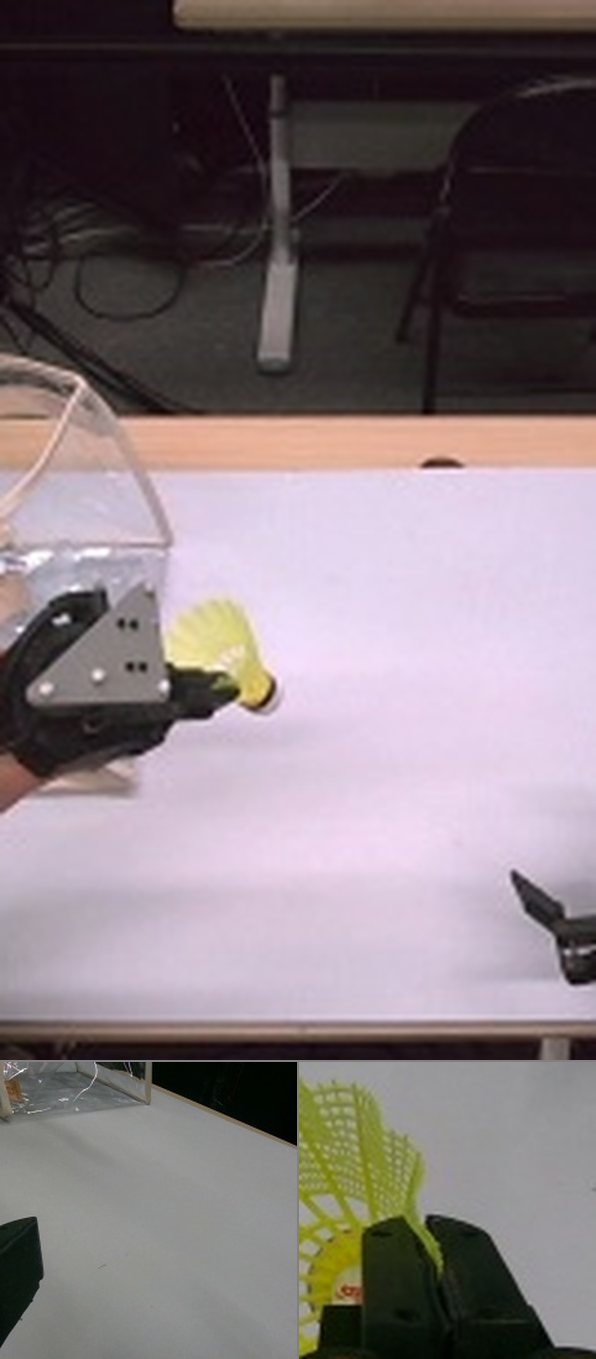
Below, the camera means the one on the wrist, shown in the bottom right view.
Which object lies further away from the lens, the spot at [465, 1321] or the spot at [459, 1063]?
It's the spot at [459, 1063].
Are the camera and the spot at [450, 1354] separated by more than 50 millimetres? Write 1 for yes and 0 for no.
1
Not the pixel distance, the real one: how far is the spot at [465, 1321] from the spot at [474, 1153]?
About 285 millimetres apart.
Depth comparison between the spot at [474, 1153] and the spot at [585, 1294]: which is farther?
The more distant is the spot at [474, 1153].
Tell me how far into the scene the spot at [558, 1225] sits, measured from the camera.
Depth: 329 millimetres.
